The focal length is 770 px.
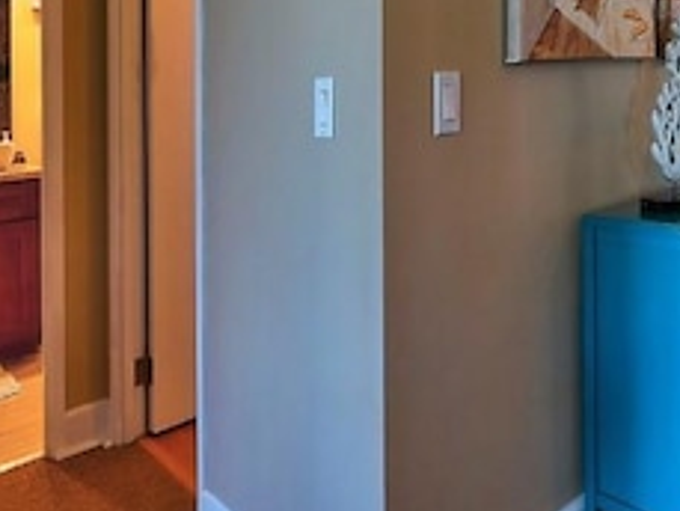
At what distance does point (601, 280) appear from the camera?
167 cm

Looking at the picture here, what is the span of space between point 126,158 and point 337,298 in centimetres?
135

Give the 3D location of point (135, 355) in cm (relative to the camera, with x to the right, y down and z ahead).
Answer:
(-64, 30, 271)

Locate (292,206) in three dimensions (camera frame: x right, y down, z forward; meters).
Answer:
(-0.08, -0.11, 1.59)

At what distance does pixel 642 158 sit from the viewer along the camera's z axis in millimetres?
1862

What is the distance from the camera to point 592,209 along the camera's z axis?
1719 millimetres

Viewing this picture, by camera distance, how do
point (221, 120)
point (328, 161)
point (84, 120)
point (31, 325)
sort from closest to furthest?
point (328, 161) → point (221, 120) → point (84, 120) → point (31, 325)

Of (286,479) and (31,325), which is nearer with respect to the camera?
(286,479)

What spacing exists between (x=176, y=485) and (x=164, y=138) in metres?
1.07

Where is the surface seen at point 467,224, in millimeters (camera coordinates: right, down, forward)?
(252, -66, 1457)

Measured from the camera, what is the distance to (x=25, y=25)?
3.83m

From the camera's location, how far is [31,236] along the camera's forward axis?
3.63 metres

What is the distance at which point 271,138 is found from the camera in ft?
5.40

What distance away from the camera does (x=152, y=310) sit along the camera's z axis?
2.71 meters

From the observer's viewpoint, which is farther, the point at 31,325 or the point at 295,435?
the point at 31,325

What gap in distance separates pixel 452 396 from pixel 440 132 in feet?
1.65

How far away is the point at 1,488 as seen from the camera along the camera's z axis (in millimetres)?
2487

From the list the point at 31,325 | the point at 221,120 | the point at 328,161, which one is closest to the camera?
the point at 328,161

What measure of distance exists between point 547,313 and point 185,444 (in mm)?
1495

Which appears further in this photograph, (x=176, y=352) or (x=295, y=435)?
(x=176, y=352)

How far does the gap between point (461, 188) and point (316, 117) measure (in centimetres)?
31

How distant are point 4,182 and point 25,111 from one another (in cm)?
52

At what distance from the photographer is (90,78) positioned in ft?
8.40
